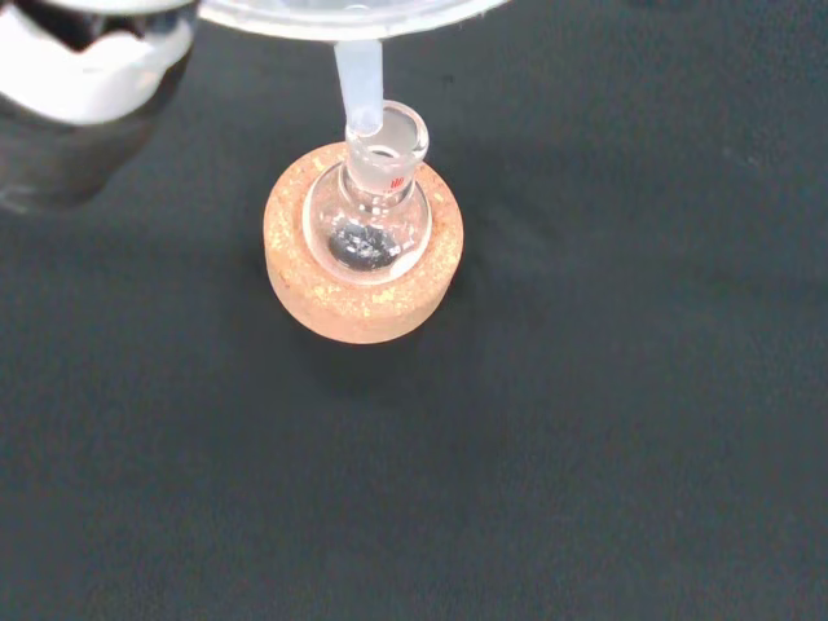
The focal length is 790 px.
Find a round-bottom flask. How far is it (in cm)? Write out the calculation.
Position in the image: (366, 214)
Endpoints: (309, 192), (422, 192)
Size in the image = 422 − 309 = 113 px
Real size ≈ 4.3 cm
Distance from the camera = focal length × real size / size in the image = 790 × 4.3 / 113 = 30.1 cm
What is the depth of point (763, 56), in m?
0.409
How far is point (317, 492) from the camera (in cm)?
29.9
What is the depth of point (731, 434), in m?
0.333
